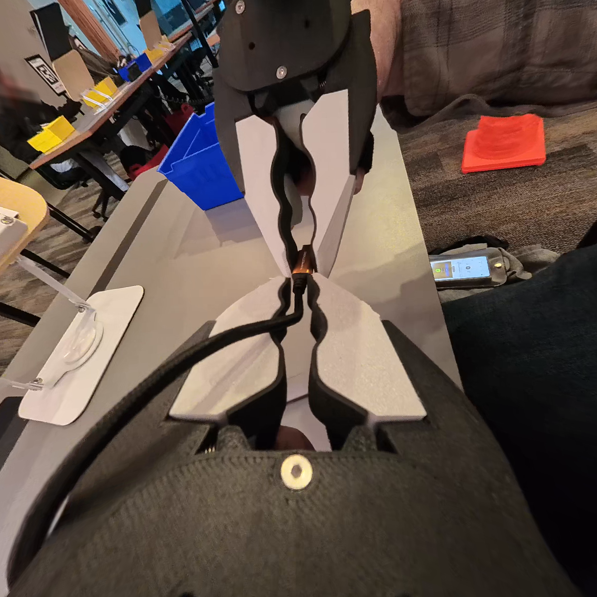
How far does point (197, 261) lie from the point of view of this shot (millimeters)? 424
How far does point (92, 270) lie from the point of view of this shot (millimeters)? 573
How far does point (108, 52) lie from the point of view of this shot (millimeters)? 3158
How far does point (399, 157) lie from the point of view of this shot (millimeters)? 361
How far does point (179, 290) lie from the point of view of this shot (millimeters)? 402
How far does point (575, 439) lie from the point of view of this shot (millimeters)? 189
